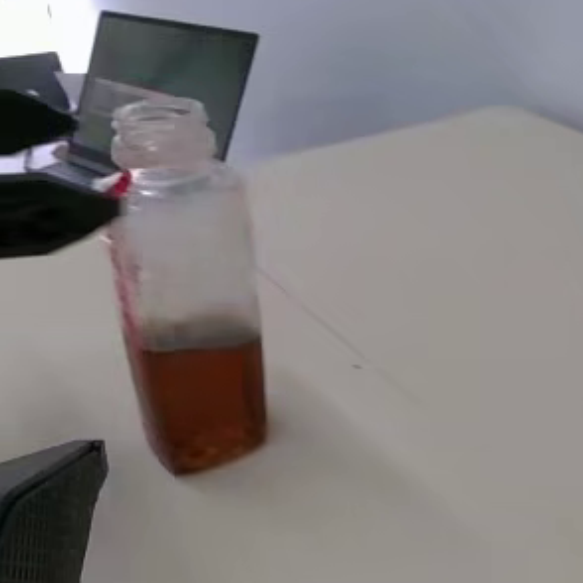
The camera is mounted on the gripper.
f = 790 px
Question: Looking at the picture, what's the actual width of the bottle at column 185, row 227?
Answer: The physical width of the bottle at column 185, row 227 comes out to 0.062 m.

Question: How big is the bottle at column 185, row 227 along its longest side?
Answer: The maximum extent of the bottle at column 185, row 227 is roughly 0.164 m.

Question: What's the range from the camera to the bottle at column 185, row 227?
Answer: The bottle at column 185, row 227 is at a depth of 0.317 m.

